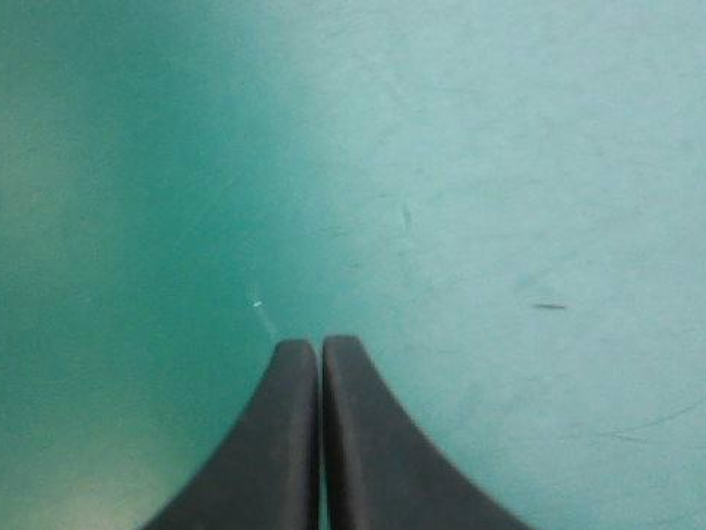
[request] What's the range from the camera to the spot at x=378, y=178? Reply in plain English.
[reply] 25.1 cm.
[request] What's the range from the camera to the spot at x=187, y=289? Reply in plain English.
[reply] 24.6 cm.
[request] What's the range from the camera to the spot at x=166, y=176? Reply in plain English.
[reply] 25.6 cm.
[request] What's the range from the camera to the spot at x=373, y=323? Reply in plain English.
[reply] 24.0 cm.
[request] What's the range from the camera to the spot at x=678, y=512? Reply in plain English.
[reply] 22.2 cm.
